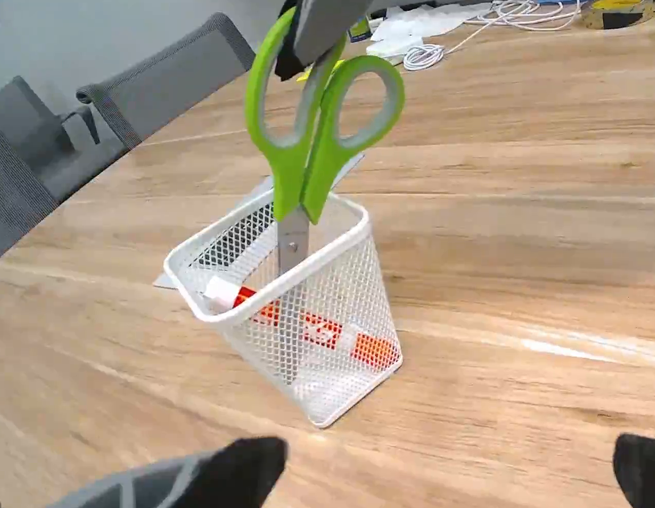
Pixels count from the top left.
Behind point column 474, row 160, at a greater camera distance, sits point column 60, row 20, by 60.1 inches.
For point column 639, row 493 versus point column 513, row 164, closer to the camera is point column 639, row 493.
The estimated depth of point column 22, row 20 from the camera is 85.5 inches.
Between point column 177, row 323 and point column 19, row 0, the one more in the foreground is point column 177, row 323.
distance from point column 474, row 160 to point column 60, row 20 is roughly 82.8 inches
